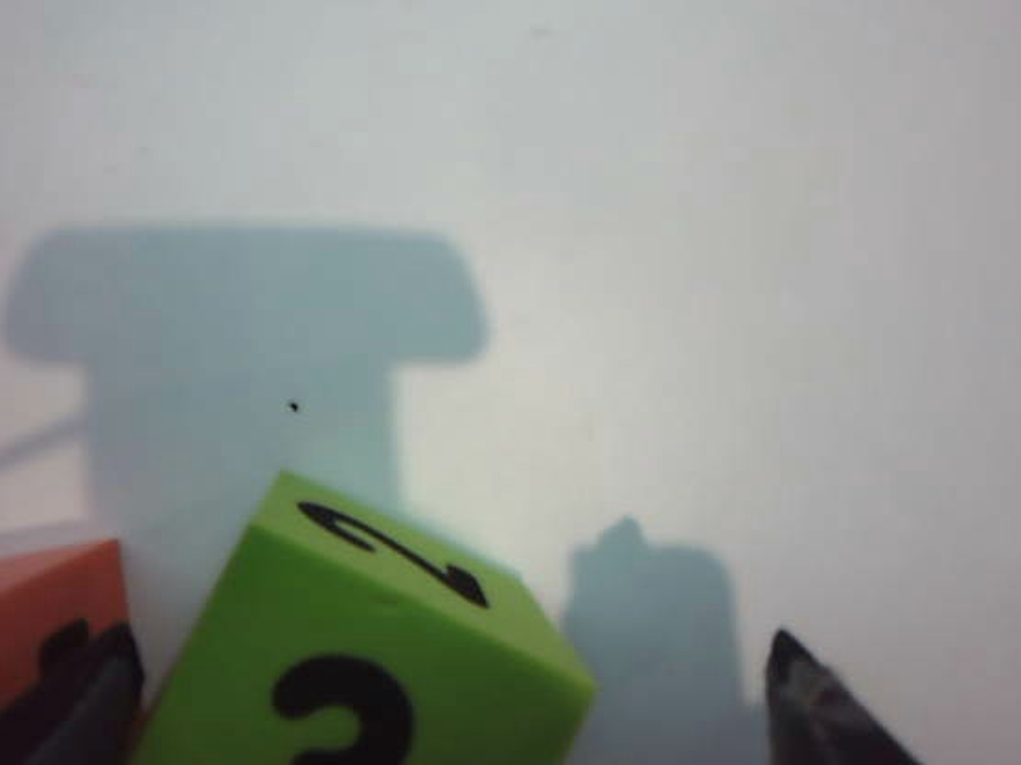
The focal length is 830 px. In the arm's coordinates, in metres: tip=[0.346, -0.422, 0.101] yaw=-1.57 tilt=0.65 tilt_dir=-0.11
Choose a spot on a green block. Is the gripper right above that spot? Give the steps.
Green block: at (368, 655)
Spot straight below the gripper: (449, 647)
Gap right in the picture ≈ -0.009 m
Gap up in the picture ≈ -0.001 m
Picture right, in the arm's axes = (cos(yaw), sin(yaw)) = (cos(-1.57), sin(-1.57)) = (0.001, -1.000)
Picture up, in the arm's axes = (-sin(yaw), cos(yaw)) = (1.000, 0.001)
Move = gap right × picture right + gap up × picture up = -0.009 × (0.001, -1.000) + (-0.001) × (1.000, 0.001) = (-0.001, 0.009) m
Target = tip + move = (0.346, -0.422) + (-0.001, 0.009) = (0.345, -0.413) m
Distance to move = √((-0.001)² + 0.009²) = 0.009 m
Lined up (within 0.02 m)? 0.009 < 0.02, so yes
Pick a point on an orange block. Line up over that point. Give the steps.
Orange block: at (19, 618)
Spot straight below the gripper: (449, 647)
Gap right in the picture ≈ -0.056 m
Gap up in the picture ≈ 0.000 m
Picture right, in the arm's axes = (cos(yaw), sin(yaw)) = (cos(-1.57), sin(-1.57)) = (0.001, -1.000)
Picture up, in the arm's axes = (-sin(yaw), cos(yaw)) = (1.000, 0.001)
Move = gap right × picture right + gap up × picture up = -0.056 × (0.001, -1.000) + 0.000 × (1.000, 0.001) = (0.000, 0.056) m
Target = tip + move = (0.346, -0.422) + (0.000, 0.056) = (0.346, -0.366) m
Distance to move = √(0.000² + 0.056²) = 0.056 m
Lined up to begin with (within 0.02 m)? 0.056 ≥ 0.02, so no
